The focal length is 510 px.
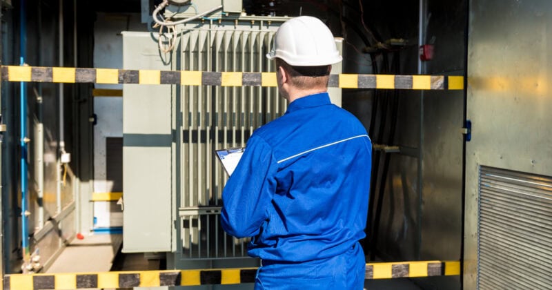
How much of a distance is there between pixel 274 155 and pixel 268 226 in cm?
24

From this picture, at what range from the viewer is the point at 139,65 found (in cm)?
304

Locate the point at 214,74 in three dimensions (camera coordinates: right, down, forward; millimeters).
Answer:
(-298, -345, 2467)

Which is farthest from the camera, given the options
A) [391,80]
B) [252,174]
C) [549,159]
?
[391,80]

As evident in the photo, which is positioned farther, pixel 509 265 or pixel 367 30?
pixel 367 30

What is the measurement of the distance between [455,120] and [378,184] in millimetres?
1355

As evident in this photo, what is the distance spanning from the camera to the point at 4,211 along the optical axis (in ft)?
9.42

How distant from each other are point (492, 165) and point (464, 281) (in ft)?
2.33

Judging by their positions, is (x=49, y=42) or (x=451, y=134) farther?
(x=49, y=42)

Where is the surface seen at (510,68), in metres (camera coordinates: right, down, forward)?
(1.12, -0.36, 2.41)

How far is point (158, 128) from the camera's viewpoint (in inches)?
122

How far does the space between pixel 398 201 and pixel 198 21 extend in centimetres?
209

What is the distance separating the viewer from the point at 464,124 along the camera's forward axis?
2.80m

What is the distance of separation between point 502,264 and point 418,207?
1.16 metres

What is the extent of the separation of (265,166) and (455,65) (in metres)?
2.07

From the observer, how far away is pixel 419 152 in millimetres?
3646

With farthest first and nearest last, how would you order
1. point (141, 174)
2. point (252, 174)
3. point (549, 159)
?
point (141, 174), point (549, 159), point (252, 174)

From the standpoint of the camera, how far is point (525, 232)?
231cm

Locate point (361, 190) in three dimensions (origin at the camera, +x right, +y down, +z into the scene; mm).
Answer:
(287, 154, 1701)

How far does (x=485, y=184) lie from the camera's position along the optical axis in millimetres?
2617

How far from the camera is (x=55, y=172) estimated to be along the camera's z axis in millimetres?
4543

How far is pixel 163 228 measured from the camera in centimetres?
312

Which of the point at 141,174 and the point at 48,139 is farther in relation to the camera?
the point at 48,139
